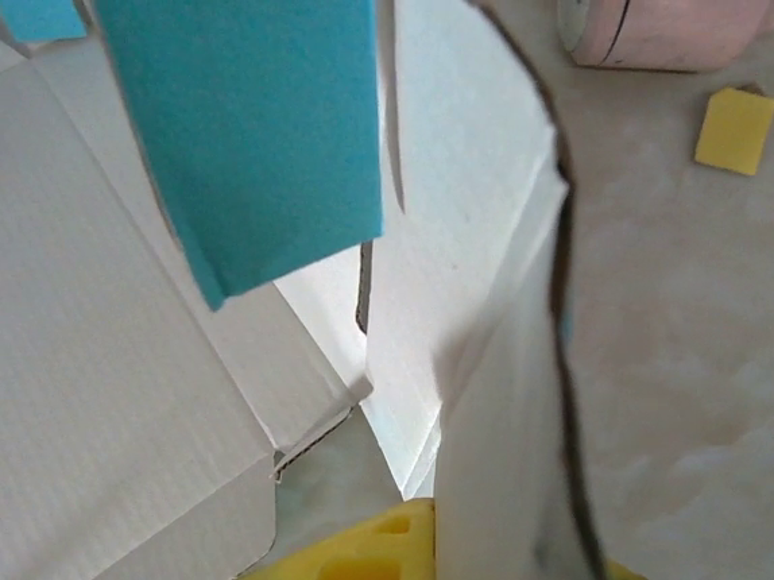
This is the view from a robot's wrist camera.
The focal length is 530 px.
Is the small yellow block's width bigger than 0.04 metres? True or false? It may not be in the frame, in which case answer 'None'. false
